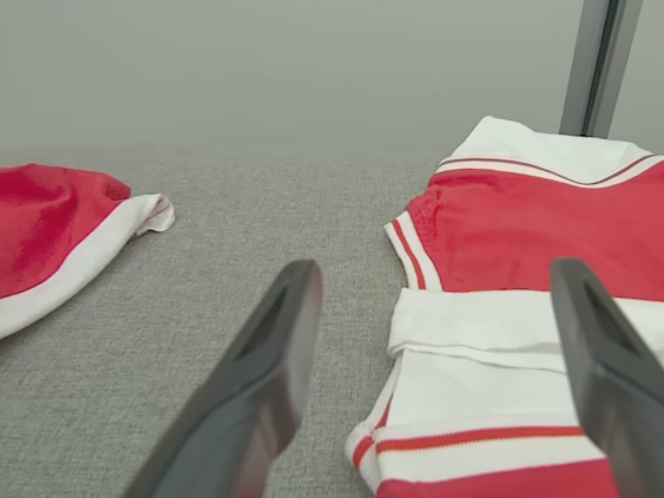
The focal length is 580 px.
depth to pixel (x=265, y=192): 36 cm.
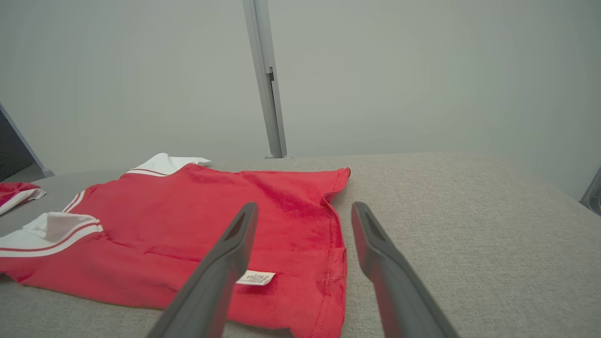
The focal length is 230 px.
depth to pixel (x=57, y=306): 21 cm.
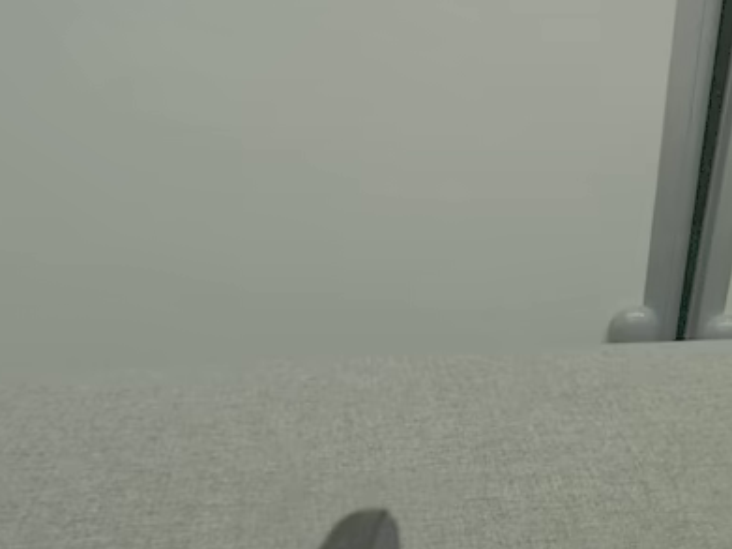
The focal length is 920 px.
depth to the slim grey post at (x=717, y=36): 61 cm.
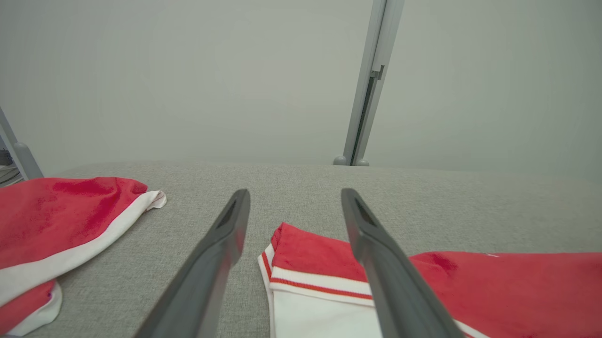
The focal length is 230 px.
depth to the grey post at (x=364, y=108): 65 cm.
